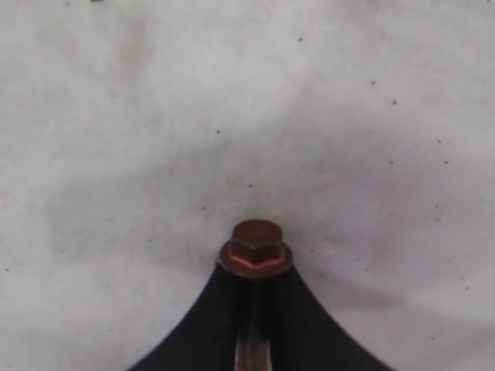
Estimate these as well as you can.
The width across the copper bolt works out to 20 mm.
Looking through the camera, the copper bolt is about 108 mm away.
